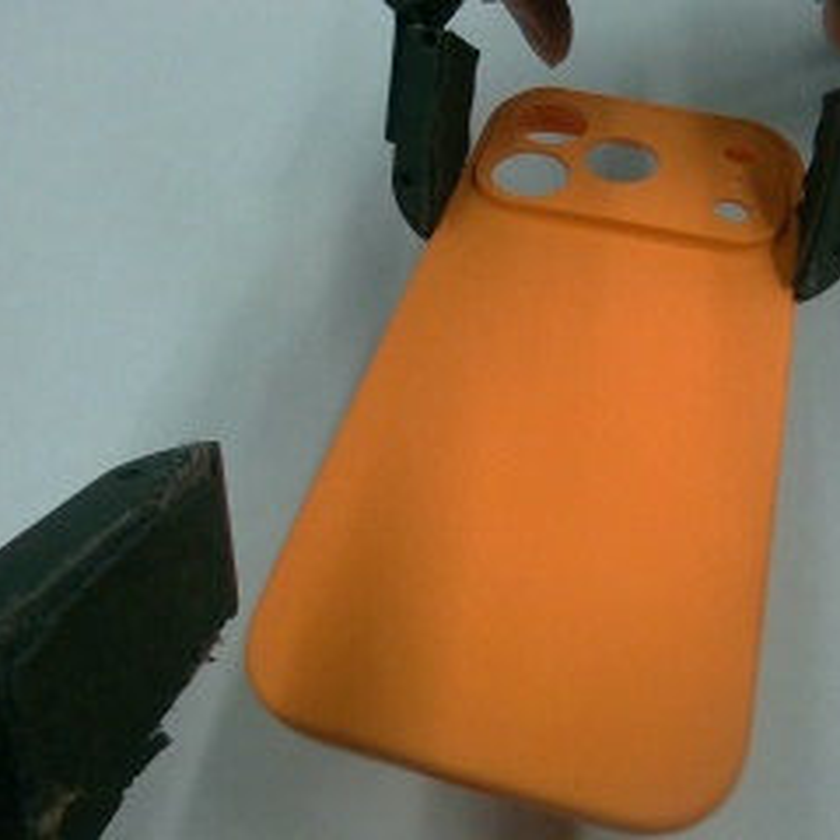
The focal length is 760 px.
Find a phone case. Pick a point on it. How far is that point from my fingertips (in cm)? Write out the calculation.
Where the fingertips would meet: at (597, 470), depth ≈ 11.4 cm
Phone case: at (544, 509), depth ≈ 12.0 cm
Forward = object depth − fingertip depth = 12.0 − 11.4 = 0.6 cm
Right of the fingertips ≈ -0.8 cm
Down from the fingertips ≈ 0.7 cm
Total distance = √(forward² + right² + down²) = √(0.6² + (-0.8)² + 0.7²) = 1.2 cm
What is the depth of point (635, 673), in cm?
10.7
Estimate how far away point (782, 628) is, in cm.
18.2
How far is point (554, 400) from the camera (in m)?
0.13
